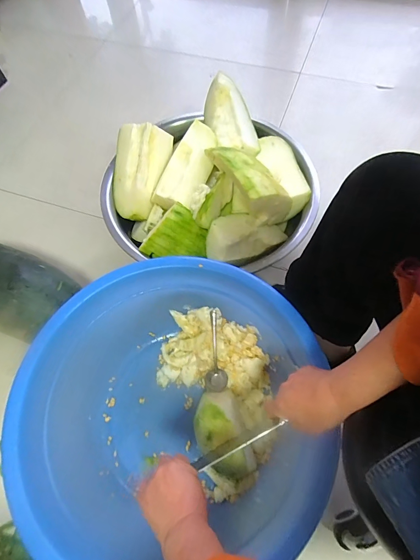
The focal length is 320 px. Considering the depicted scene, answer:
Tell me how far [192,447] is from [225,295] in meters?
0.31

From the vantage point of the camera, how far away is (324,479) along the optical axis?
0.45 metres

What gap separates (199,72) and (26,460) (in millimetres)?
1246

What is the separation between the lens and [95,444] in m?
0.63

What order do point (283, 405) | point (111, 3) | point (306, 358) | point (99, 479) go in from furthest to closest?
1. point (111, 3)
2. point (99, 479)
3. point (306, 358)
4. point (283, 405)

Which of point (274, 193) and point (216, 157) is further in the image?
point (216, 157)

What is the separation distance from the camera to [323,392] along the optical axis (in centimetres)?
38.0

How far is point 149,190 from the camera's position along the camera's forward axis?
2.455 ft

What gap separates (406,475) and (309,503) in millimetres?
182

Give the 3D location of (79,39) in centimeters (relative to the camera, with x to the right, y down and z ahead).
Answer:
(-50.7, -93.5, 125.6)

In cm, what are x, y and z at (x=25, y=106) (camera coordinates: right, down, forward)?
(-64.3, -60.5, 112.7)

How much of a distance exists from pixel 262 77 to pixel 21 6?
1.13 m

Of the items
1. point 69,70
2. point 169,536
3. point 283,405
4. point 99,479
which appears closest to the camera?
point 169,536

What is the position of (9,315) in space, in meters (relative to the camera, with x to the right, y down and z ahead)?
(-0.372, 0.066, 0.599)

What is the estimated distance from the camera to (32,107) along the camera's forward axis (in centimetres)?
113.2

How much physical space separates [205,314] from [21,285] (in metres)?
0.36

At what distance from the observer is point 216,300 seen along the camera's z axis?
2.140ft

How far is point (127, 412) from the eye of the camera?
2.194 feet

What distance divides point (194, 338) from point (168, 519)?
1.152 ft

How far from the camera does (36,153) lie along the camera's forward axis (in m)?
1.04

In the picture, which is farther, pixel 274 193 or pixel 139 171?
pixel 139 171

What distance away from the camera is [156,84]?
1218 millimetres
